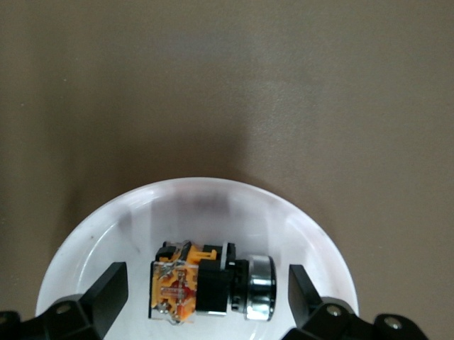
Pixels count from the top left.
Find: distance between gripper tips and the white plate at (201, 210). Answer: 3.7 cm
